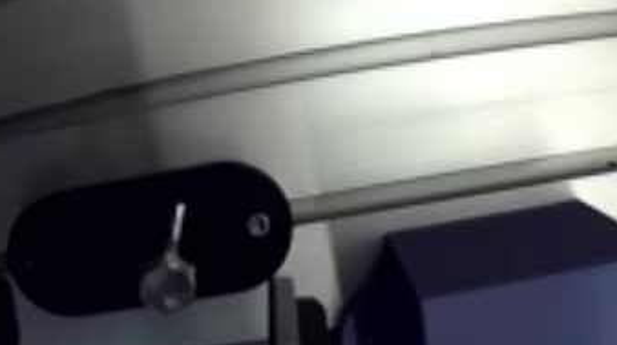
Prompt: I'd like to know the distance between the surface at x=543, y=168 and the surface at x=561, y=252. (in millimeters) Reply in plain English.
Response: Roughly 63 millimetres.

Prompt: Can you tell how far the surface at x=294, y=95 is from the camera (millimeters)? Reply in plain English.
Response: I'd say 238 millimetres.

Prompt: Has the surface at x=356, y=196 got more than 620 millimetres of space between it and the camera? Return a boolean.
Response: False

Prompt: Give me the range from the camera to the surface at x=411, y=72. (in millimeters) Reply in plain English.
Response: The surface at x=411, y=72 sits about 237 millimetres away.

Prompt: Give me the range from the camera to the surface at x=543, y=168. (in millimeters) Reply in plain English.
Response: 250 millimetres from the camera.

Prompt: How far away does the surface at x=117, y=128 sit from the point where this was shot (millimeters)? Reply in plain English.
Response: 238 millimetres or so.

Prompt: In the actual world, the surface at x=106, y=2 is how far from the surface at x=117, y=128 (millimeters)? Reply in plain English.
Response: Best guess: 45 millimetres.

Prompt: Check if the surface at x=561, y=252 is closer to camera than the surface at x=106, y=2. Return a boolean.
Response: True

